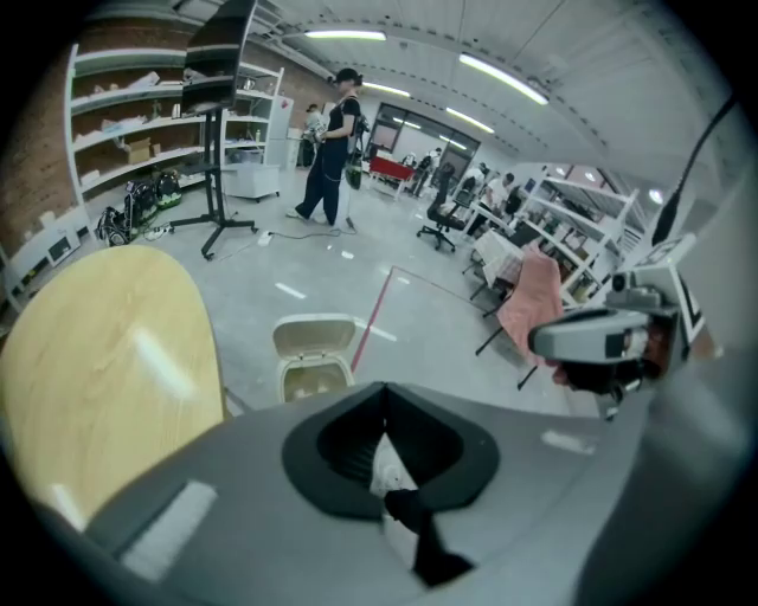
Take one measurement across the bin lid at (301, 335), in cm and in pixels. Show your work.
Actual size ≈ 18.1 cm
Opposite edges: (273, 338), (354, 331)
Size in the image = √((354 − 273)² + (338 − 331)²) = 81 px
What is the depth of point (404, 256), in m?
1.998
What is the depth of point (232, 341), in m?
0.756
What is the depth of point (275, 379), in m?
0.729
